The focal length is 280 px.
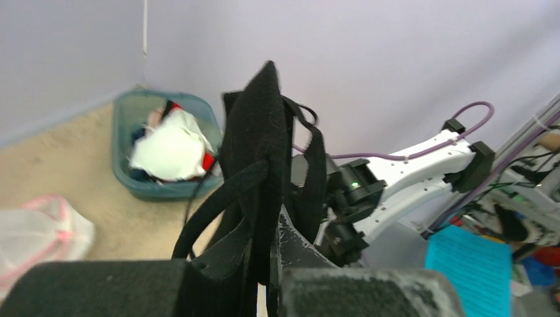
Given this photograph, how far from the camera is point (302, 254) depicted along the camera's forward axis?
8.3 cm

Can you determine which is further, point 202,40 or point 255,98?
point 202,40

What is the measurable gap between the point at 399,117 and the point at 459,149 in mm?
284

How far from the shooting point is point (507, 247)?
0.820 m

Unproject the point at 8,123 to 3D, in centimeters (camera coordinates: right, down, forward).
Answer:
(-62.0, -8.4, 63.3)

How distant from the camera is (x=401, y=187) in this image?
459 mm

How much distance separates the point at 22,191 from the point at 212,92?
52.9cm

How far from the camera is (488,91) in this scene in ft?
2.047

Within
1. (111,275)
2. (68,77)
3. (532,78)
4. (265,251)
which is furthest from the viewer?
(68,77)

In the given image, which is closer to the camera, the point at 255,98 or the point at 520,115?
the point at 255,98

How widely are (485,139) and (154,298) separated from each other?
0.819m

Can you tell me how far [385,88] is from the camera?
703 mm

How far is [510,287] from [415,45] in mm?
666

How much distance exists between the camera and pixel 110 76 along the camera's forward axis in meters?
0.830

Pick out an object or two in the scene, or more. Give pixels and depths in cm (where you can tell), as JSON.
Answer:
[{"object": "bra", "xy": [261, 152], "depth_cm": 9.0}, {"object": "pink-trimmed clear pouch", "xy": [39, 231]}]

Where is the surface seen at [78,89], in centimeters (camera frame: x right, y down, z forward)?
(-55.2, -19.3, 75.5)

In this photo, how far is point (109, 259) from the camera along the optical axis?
523 millimetres

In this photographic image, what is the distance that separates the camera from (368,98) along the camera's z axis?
0.731 m
